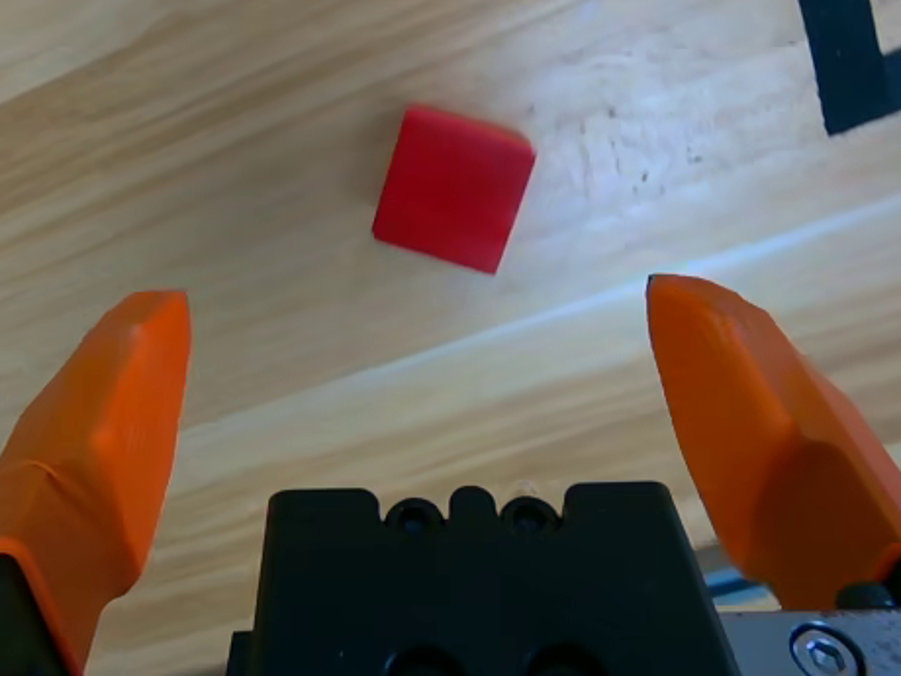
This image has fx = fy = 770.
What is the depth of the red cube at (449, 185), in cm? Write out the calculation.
Real size ~ 4.0 cm
Edges: (389, 168), (520, 207)
Size in pixels = sqrt((520 - 389)**2 + (207 - 168)**2) = 137 px
Distance = focal length * real size / size in pixels = 770 * 4.0 / 137 = 22.5 cm
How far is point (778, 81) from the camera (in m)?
0.247
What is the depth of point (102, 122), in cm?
27.1
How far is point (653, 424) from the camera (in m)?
0.286
